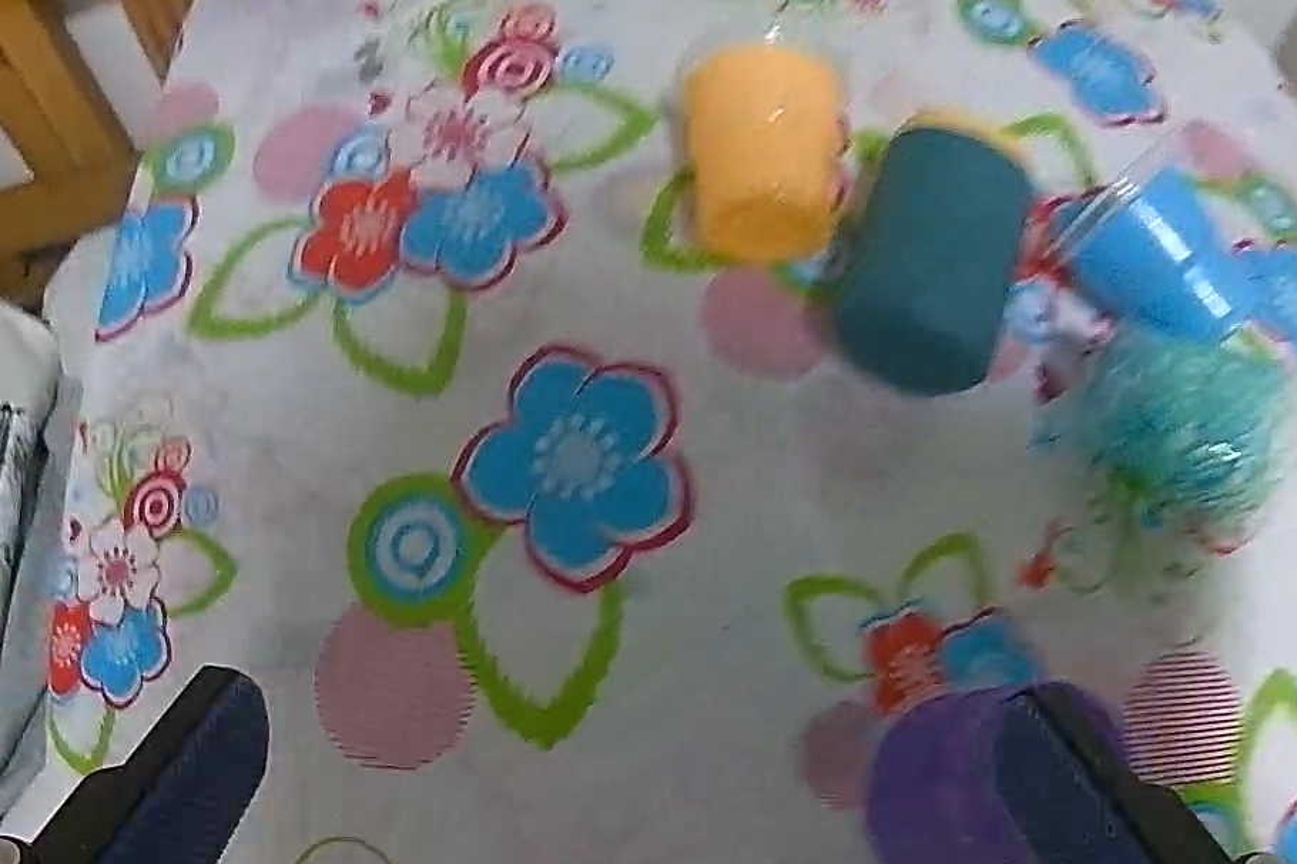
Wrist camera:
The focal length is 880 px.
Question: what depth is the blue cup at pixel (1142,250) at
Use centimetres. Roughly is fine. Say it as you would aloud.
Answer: Thirty-one centimetres

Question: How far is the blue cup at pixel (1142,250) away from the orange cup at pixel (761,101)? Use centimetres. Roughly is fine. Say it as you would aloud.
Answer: Seventeen centimetres

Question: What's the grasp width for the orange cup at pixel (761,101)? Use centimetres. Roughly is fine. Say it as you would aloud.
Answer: Six centimetres

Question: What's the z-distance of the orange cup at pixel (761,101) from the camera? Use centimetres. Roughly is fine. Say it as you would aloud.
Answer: Thirty-three centimetres

